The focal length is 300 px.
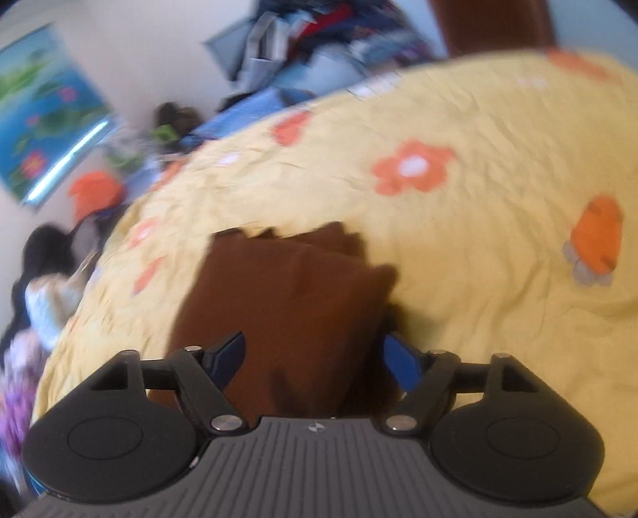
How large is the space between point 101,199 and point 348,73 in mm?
1589

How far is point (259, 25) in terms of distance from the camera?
136.8 centimetres

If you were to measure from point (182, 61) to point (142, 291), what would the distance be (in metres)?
2.66

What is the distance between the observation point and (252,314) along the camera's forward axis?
0.23 metres

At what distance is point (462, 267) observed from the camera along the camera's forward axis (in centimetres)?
20.6

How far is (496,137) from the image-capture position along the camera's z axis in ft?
0.87

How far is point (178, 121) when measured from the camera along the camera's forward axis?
2.37m

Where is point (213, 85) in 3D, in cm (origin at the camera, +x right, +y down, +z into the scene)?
(-93.5, -166.3, 223.9)

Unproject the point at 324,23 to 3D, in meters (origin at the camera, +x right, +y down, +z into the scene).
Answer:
(0.051, -1.472, 1.342)

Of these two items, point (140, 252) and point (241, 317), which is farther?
point (140, 252)

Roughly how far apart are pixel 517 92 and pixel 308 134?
0.36 m

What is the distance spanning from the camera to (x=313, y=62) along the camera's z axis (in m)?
1.52

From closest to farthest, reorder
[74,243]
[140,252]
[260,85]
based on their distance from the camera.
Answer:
[140,252]
[74,243]
[260,85]

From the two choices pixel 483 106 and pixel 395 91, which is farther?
pixel 395 91

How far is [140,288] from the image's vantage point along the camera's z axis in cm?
44.2

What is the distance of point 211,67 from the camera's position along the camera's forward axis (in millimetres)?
2080

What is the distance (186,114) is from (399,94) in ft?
8.96

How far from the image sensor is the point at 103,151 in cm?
190.1

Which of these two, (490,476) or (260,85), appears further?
(260,85)

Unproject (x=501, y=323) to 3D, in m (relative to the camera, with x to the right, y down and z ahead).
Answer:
(0.123, 0.038, 0.166)

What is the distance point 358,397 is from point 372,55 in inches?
77.88

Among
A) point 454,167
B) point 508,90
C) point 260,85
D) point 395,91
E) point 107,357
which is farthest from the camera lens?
point 260,85
